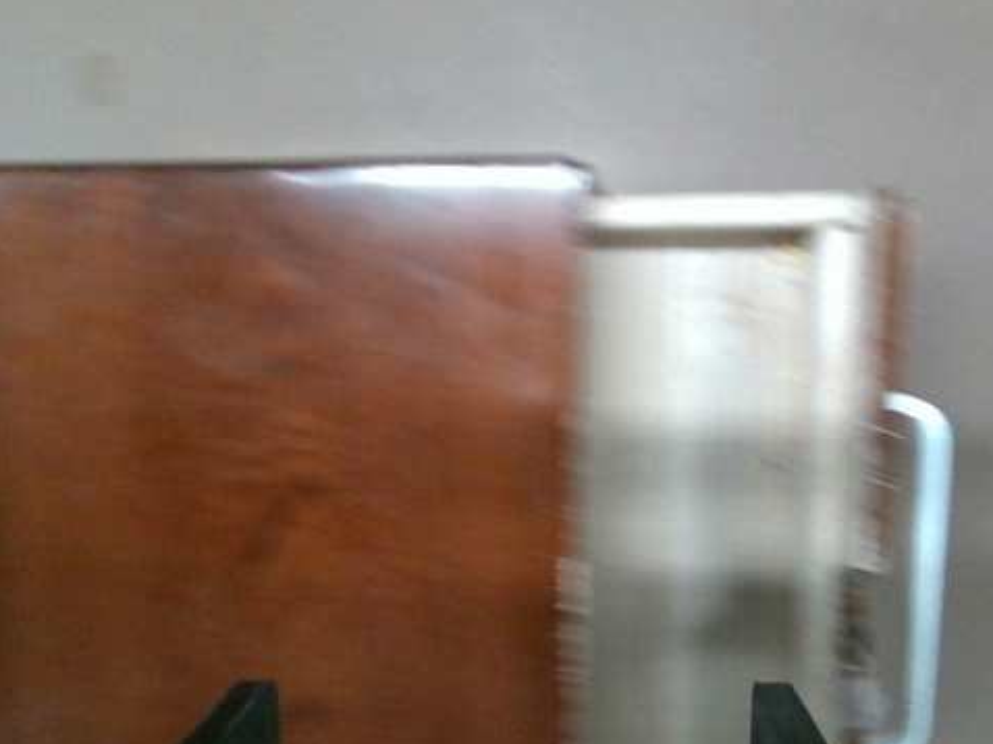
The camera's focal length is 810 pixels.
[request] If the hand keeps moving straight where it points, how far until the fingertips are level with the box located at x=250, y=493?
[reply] 0.139 m.
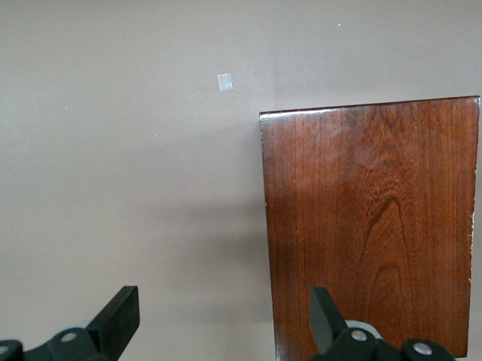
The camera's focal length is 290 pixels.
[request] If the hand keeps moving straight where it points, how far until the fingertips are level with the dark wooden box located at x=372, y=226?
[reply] 0.202 m.
